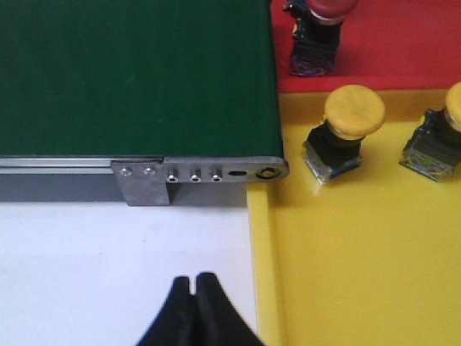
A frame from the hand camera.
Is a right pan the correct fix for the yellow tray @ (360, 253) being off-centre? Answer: yes
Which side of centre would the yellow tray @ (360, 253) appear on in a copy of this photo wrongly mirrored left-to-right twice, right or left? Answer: right
